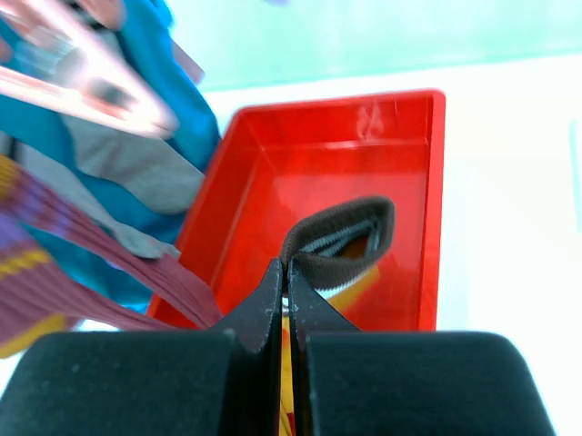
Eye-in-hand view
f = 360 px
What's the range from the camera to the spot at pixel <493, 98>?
About 486 mm.
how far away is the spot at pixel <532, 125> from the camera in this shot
About 443 mm.
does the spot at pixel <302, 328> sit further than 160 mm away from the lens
No.
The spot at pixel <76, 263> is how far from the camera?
About 368 mm.
